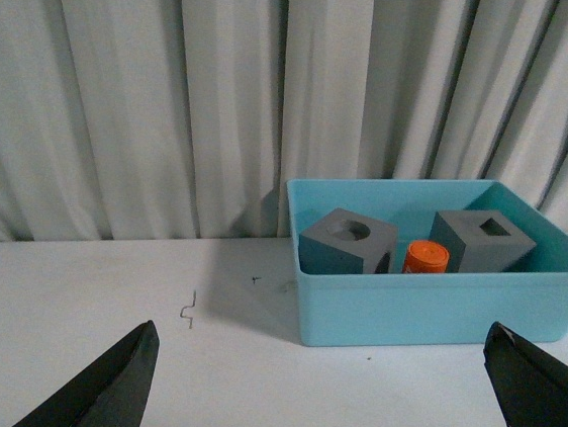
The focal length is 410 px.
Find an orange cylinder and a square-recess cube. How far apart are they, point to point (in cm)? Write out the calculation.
Orange cylinder: at (426, 256), depth ≈ 45.0 cm
Square-recess cube: at (348, 243), depth ≈ 46.6 cm
Offset in the image plane ≈ 8.5 cm
Depth offset = 46.6 - 45.0 = 1.6 cm
Distance = sqrt(offset in the image plane^2 + depth offset^2) = sqrt(8.5^2 + 1.6^2) = 8.6 cm
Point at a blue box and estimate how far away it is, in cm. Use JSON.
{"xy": [538, 299], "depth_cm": 40.9}
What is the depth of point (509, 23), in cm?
48.1
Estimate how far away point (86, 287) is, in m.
0.535
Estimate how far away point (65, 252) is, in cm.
60.6
